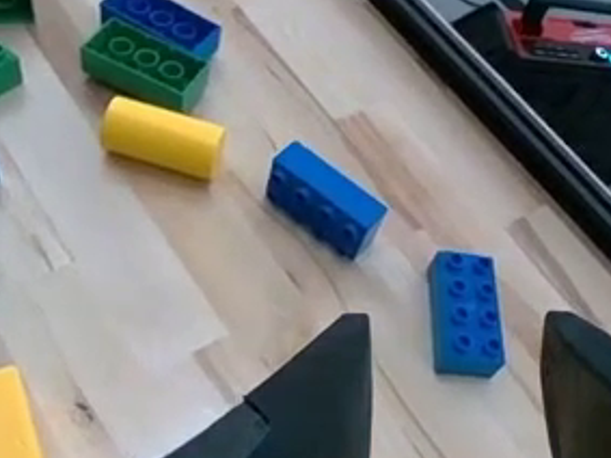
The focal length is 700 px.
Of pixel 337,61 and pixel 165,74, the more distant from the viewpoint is pixel 337,61.
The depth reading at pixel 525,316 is 0.388 meters.
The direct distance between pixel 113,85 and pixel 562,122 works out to 1.231 meters.
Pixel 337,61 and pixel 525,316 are 0.212 meters apart.
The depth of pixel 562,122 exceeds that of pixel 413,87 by 0.971 meters.
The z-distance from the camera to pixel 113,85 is 0.418 meters.
